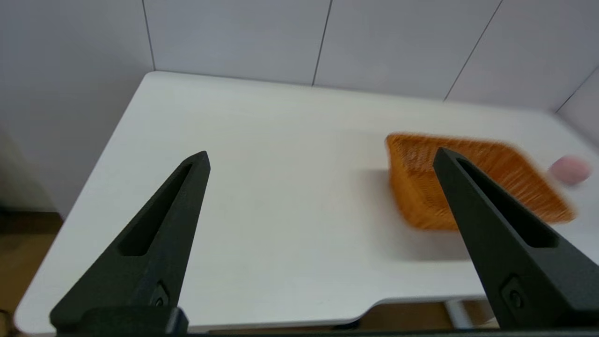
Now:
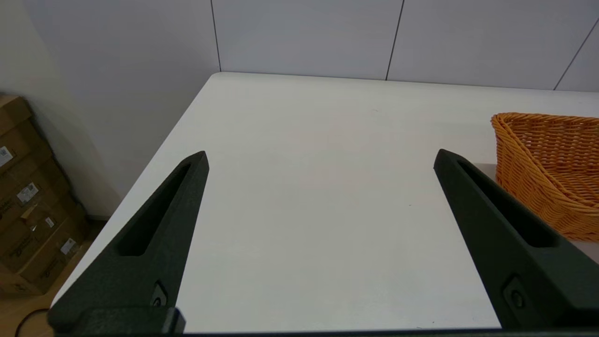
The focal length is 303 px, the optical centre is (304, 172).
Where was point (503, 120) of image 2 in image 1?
[394, 139]
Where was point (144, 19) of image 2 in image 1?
[66, 13]
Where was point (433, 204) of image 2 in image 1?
[339, 206]
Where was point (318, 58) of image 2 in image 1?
[251, 64]
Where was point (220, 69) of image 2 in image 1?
[154, 68]
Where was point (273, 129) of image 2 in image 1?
[209, 138]
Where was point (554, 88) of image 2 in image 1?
[445, 97]
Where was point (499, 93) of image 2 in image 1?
[404, 101]
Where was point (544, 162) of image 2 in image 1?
[424, 168]
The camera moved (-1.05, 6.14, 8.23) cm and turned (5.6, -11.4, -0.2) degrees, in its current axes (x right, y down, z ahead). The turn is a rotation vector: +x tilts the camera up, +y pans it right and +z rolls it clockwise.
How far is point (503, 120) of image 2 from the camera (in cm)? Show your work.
In image 1: (394, 139)
Lens distortion: small
Without the rotation = (394, 139) rotated by (-5.6, 11.4, 0.2) degrees = (464, 168)
Shift in y = 168 - 120 = 48 px
Pixels from centre = 168 - 172 = -4 px
Depth = (focal length * move down - pixels from centre * move ahead) / shift = (303 * 6.14 - (-4) * 8.23) / 48 = (1860.42 - (-32.92)) / 48 = 1893.34 / 48 = 39.4 cm
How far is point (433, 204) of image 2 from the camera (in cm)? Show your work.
In image 1: (339, 206)
Lens distortion: small
Without the rotation = (339, 206) rotated by (-5.6, 11.4, 0.2) degrees = (403, 239)
Shift in y = 239 - 204 = 35 px
Pixels from centre = 239 - 172 = 67 px
Depth = (focal length * move down - pixels from centre * move ahead) / shift = (303 * 6.14 - 67 * 8.23) / 35 = (1860.42 - 551.41) / 35 = 1309.01 / 35 = 37.4 cm
